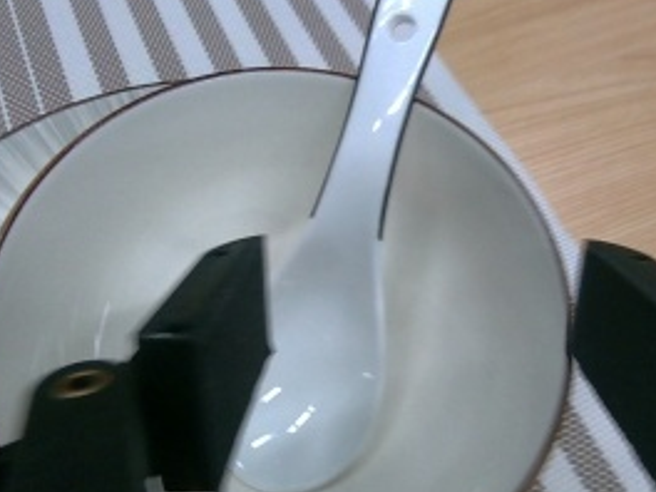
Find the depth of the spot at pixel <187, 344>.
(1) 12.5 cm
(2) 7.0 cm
(2)
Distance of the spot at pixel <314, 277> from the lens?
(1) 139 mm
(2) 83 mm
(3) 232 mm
(1)
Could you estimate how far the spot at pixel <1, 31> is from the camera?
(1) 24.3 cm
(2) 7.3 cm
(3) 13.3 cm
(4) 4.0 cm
(1)
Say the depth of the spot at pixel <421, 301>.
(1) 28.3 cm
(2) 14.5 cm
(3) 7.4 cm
(2)
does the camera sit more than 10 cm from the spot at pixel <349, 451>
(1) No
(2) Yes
(2)
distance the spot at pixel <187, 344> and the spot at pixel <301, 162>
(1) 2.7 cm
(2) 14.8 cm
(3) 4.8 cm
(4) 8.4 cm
(4)
